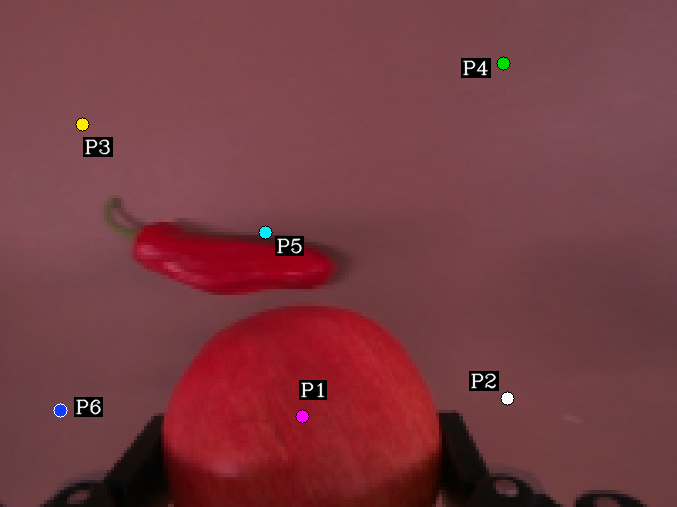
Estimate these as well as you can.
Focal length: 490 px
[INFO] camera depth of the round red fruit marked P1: 4 inches
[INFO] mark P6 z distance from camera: 16 inches
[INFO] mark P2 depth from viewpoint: 13 inches
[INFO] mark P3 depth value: 14 inches
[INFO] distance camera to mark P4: 12 inches
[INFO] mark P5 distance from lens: 13 inches
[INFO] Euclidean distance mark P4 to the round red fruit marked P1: 10 inches
